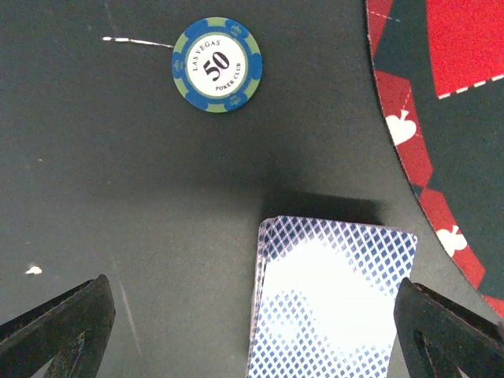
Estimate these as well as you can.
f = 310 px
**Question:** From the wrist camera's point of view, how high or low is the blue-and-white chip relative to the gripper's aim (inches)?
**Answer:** On the wrist cam picture, the blue-and-white chip is away from where the fingers aim, vertically, by 2.6 inches up.

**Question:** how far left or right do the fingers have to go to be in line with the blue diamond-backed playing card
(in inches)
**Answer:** Relative to the jaws, the side-to-side position of the blue diamond-backed playing card is 1.2 inches right.

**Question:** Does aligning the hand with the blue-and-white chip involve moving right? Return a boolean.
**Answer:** false

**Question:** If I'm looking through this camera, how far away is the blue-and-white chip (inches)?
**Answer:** The z-distance from the camera to the blue-and-white chip is 5.3 inches.

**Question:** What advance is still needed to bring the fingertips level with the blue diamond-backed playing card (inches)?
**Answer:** The axial distance from the jaws to the blue diamond-backed playing card is 1.2 inches.

